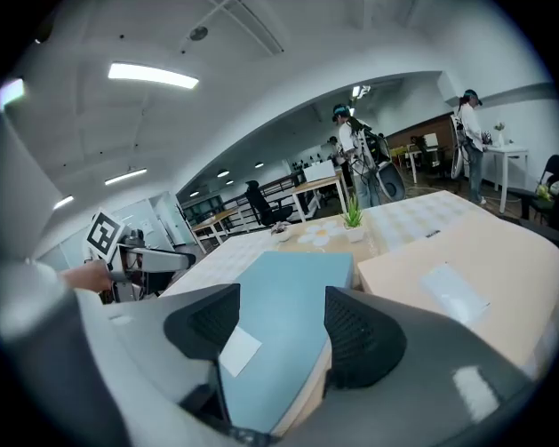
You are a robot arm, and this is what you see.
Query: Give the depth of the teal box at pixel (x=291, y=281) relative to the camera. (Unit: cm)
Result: Roughly 23.6 centimetres.
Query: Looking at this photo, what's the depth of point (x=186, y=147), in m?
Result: About 3.158 metres.
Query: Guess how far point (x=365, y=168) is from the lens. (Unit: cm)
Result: Close to 125.3 centimetres.
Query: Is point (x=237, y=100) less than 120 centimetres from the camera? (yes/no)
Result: no
